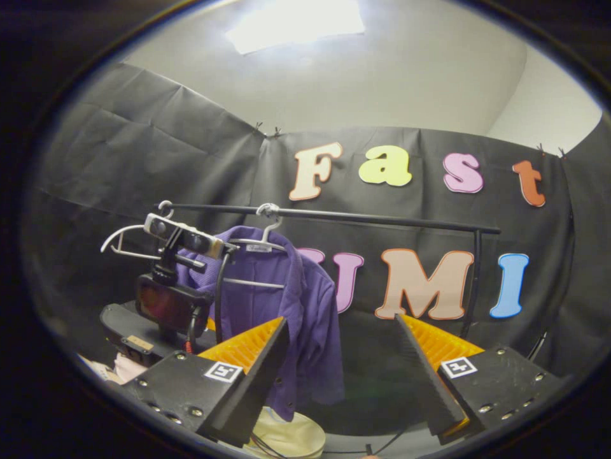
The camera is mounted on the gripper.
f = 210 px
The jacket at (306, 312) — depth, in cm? 43.3 centimeters
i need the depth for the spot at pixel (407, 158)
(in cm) 80.6 centimeters
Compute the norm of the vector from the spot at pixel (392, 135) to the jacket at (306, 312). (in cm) 101.6 centimeters
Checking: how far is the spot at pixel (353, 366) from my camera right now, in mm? 610 millimeters
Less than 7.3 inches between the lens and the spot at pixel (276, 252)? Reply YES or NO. NO
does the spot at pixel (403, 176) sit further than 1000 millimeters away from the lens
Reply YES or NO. NO
